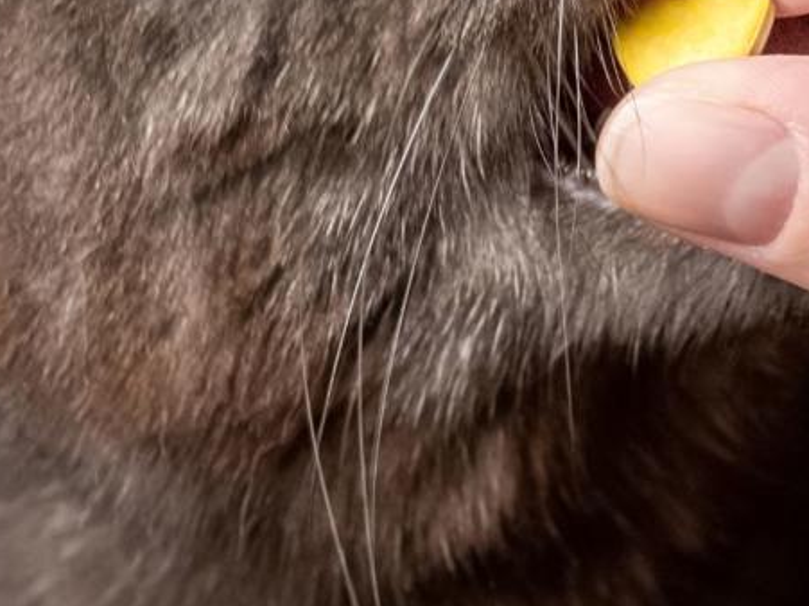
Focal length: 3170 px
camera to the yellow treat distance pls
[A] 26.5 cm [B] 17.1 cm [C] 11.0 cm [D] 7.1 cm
[A]
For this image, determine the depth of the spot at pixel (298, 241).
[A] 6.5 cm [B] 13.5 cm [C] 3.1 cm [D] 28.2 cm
[D]
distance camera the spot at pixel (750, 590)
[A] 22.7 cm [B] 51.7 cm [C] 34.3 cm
[C]
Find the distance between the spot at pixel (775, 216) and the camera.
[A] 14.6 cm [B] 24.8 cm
[B]
